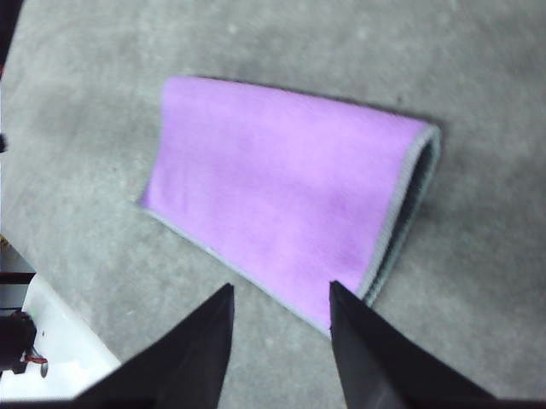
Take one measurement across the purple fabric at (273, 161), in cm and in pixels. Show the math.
Actual size ≈ 12.6 cm
Endpoints: (232, 265), (300, 94)
Size in the image = √((300 - 232)² + (265 - 94)²) = 184 px
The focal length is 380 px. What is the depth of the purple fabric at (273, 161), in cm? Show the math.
Depth = focal length × actual size / size in the image = 380 × 12.6 / 184 = 26.0 cm
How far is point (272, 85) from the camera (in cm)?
28.2
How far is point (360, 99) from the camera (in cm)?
23.7
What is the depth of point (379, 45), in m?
0.233
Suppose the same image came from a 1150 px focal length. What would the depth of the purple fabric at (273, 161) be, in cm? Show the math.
Depth = focal length × actual size / size in the image = 1150 × 12.6 / 184 = 78.8 cm
